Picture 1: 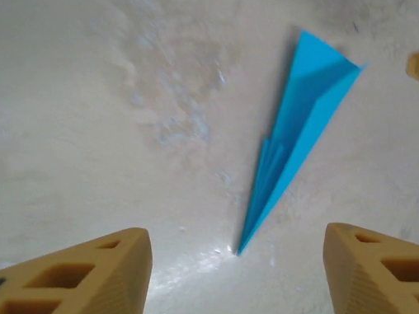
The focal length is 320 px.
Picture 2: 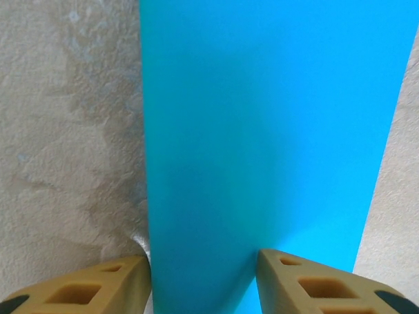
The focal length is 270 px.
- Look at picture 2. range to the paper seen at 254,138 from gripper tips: 0.047 metres
